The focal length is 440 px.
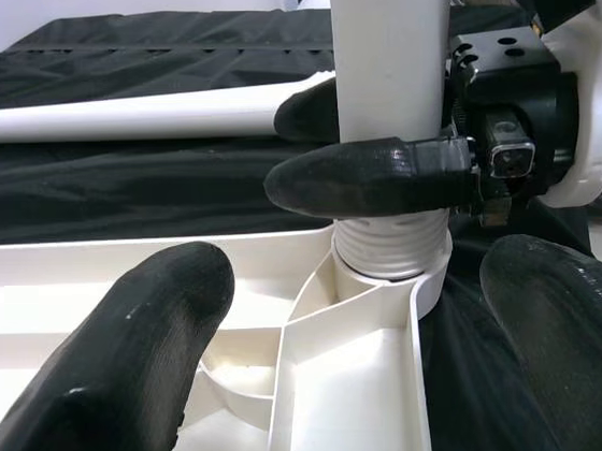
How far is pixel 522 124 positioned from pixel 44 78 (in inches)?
20.88

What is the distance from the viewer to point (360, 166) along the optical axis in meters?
0.146

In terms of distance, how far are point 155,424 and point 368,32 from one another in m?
0.117

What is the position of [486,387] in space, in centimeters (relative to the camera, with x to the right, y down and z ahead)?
(7.3, 6.4, 16.7)

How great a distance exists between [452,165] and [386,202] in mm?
24

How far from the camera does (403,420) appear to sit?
0.153 meters

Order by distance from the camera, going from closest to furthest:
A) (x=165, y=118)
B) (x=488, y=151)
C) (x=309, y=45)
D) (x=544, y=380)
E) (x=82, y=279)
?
(x=544, y=380)
(x=488, y=151)
(x=82, y=279)
(x=165, y=118)
(x=309, y=45)

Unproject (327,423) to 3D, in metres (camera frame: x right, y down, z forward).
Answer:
(0.010, 0.074, 0.160)

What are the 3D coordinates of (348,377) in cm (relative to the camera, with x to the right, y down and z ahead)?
(1.9, 6.0, 17.1)

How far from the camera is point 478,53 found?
0.150 m

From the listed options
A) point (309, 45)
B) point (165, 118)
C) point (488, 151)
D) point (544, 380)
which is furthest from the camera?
point (309, 45)

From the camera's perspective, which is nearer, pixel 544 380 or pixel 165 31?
pixel 544 380

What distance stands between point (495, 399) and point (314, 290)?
0.085m

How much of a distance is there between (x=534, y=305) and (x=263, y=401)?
11.2 centimetres

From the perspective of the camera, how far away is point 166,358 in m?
0.068

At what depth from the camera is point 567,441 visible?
0.069 metres

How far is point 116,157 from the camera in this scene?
30.9 cm

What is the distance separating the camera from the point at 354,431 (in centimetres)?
15.5

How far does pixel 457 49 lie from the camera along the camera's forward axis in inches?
6.32

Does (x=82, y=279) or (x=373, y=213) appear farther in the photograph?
(x=82, y=279)

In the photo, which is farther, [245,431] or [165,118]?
[165,118]

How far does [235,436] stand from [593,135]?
0.162 m

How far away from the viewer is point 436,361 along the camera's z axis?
180mm
